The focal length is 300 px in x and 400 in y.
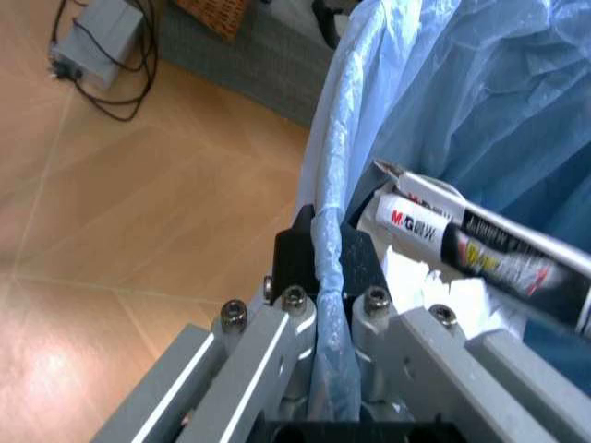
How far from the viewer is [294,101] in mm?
1124

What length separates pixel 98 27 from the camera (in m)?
0.887

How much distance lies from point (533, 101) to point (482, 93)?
28mm

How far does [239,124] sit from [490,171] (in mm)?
955

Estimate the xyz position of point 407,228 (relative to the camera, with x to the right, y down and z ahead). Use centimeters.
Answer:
(7.1, 0.2, 18.5)

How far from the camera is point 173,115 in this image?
0.961 meters

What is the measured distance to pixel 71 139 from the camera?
0.802 meters

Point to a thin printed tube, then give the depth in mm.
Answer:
(479,245), 168 mm

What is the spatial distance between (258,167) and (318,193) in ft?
3.111

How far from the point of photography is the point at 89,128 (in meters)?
0.831

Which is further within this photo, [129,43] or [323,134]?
[129,43]

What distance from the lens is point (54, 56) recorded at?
0.819m

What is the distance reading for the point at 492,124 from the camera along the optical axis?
0.188 metres

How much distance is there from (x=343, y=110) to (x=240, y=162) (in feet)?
3.042

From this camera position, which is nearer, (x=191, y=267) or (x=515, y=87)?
(x=515, y=87)

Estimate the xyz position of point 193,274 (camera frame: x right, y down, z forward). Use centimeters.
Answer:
(-27.8, 10.7, 83.3)

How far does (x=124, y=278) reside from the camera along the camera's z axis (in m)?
0.757

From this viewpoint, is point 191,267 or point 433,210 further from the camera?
point 191,267
